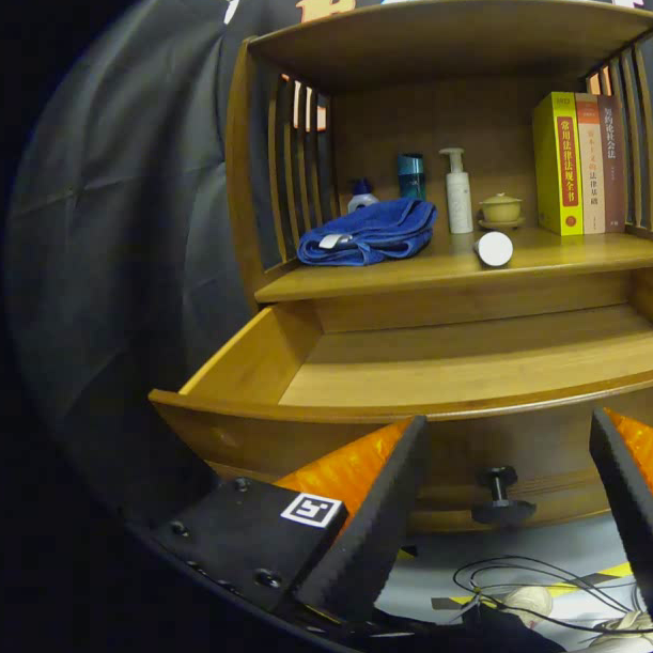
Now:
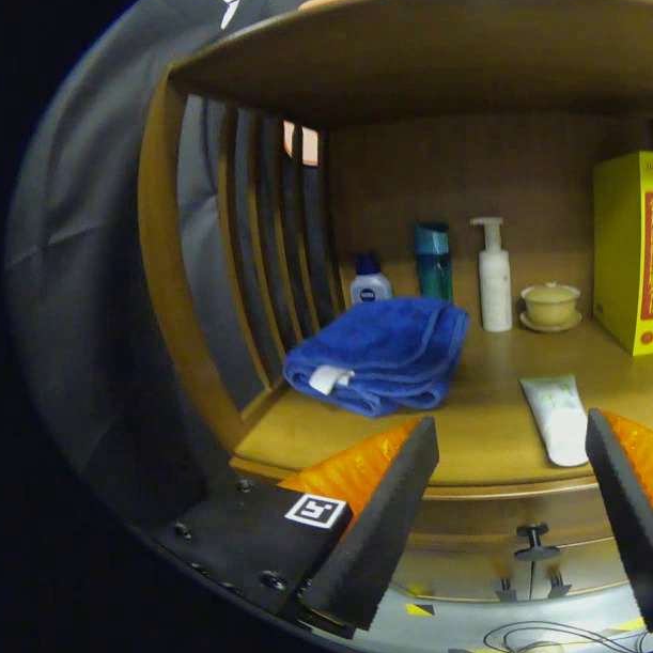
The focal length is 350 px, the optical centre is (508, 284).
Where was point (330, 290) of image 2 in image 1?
[332, 208]
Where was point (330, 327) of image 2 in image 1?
[333, 220]
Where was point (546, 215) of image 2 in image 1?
[497, 148]
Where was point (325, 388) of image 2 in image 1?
[330, 245]
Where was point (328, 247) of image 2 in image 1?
[332, 178]
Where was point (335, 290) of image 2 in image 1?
[335, 208]
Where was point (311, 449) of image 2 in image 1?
[317, 281]
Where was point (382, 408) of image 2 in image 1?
[371, 257]
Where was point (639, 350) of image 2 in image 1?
[566, 231]
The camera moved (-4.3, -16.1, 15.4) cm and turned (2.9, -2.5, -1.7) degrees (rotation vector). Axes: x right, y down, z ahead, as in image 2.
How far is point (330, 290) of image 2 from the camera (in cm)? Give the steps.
In image 1: (332, 208)
Lens distortion: too large to triangulate
Depth by eye: about 50.3 cm
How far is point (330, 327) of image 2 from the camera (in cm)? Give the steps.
In image 1: (333, 220)
Lens distortion: too large to triangulate
Depth by eye: about 37.5 cm
